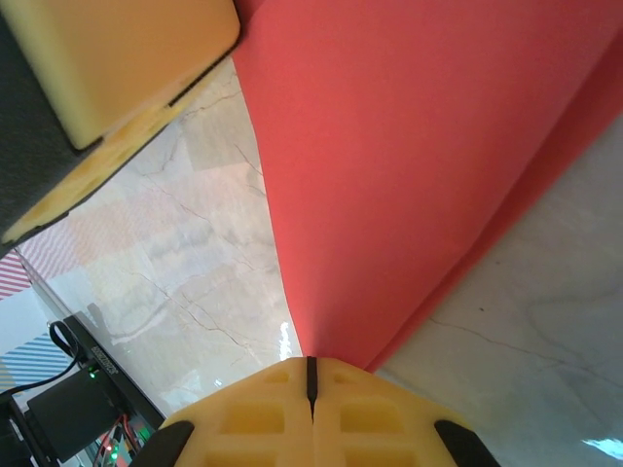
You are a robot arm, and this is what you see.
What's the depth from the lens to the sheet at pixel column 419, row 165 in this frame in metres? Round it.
0.06m
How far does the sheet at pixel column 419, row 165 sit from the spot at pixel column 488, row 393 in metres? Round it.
0.05m
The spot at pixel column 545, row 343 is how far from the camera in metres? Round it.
0.06m
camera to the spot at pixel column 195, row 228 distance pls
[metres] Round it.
0.13m
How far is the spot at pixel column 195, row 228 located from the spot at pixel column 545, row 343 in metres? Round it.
0.10m
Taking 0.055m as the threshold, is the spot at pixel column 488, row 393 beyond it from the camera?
Yes
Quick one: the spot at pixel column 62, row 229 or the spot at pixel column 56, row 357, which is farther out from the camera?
The spot at pixel column 56, row 357
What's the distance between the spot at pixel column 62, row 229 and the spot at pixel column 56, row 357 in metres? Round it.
0.46m
